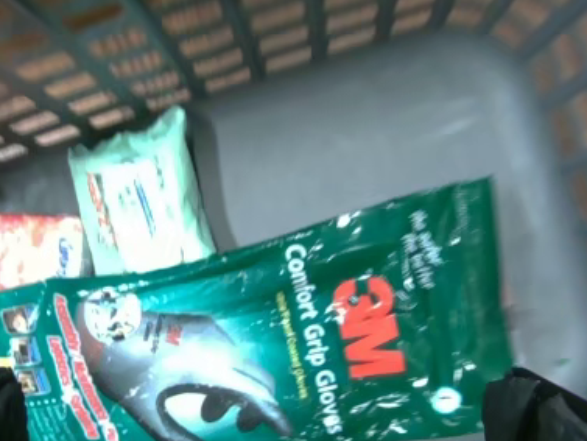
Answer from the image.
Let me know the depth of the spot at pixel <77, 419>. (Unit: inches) The camera is 10.8 inches from the spot at pixel <77, 419>.
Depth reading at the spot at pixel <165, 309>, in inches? The spot at pixel <165, 309> sits about 10.3 inches away.
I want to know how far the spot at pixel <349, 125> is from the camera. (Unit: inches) It's about 11.9 inches away.
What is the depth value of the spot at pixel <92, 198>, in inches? The depth is 11.2 inches.
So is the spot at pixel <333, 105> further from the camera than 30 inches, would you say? No.
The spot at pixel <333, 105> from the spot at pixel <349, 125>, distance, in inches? Around 0.6 inches.
